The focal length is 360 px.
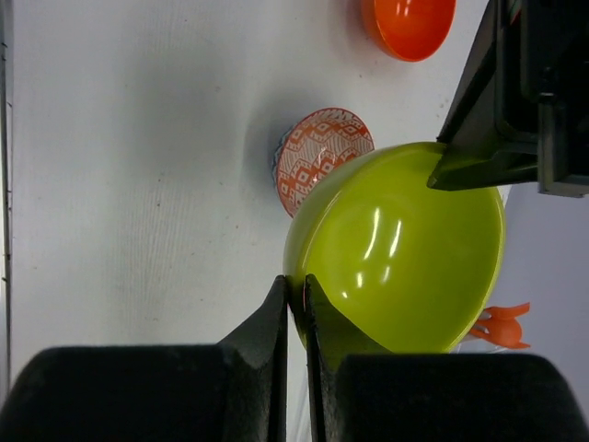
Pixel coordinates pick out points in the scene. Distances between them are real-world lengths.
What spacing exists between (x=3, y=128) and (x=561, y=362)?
786 mm

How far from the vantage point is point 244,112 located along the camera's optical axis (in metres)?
0.34

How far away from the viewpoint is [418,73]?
44.4 cm

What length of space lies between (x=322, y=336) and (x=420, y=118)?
0.45 metres

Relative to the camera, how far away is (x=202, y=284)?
0.38m

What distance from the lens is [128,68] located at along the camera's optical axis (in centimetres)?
28.3

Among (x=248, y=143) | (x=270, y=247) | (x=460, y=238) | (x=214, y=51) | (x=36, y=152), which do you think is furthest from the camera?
(x=270, y=247)

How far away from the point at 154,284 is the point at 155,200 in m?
0.08

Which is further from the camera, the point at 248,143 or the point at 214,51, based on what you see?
the point at 248,143

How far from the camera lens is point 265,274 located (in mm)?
414

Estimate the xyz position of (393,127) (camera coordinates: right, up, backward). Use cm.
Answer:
(11.4, 12.3, -44.9)

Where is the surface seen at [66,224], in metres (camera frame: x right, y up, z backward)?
(-0.192, 0.002, -0.293)

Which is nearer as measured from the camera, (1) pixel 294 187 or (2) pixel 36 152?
(2) pixel 36 152

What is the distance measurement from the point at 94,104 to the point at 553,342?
0.73 m

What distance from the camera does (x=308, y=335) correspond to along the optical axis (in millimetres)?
81

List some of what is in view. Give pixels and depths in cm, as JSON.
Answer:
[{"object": "plain orange bowl", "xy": [409, 23], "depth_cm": 37.8}]

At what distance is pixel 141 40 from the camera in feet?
0.93

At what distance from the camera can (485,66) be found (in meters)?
0.11
